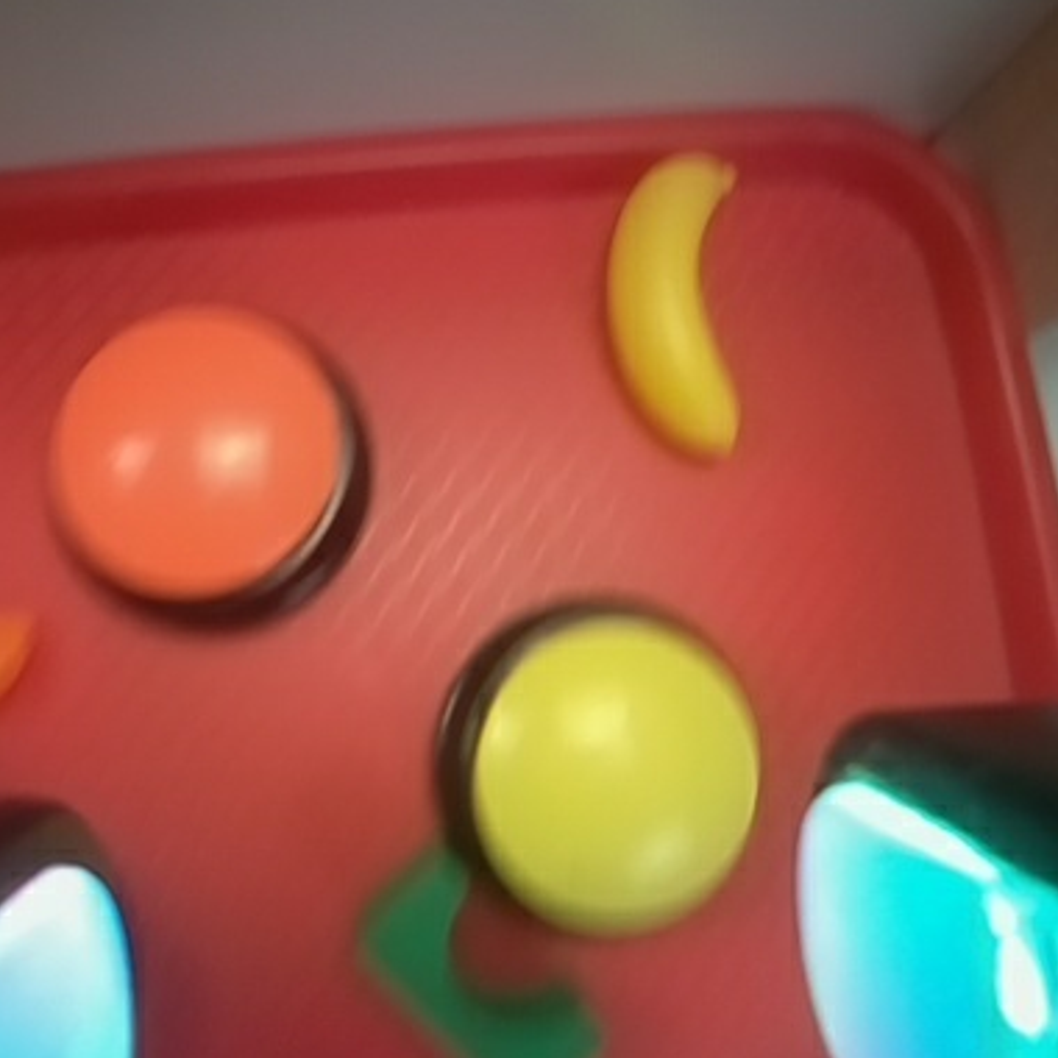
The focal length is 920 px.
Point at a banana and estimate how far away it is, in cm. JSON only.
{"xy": [669, 307], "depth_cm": 25.8}
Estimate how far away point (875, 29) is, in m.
0.25
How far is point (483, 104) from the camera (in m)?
0.27
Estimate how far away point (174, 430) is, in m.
0.23
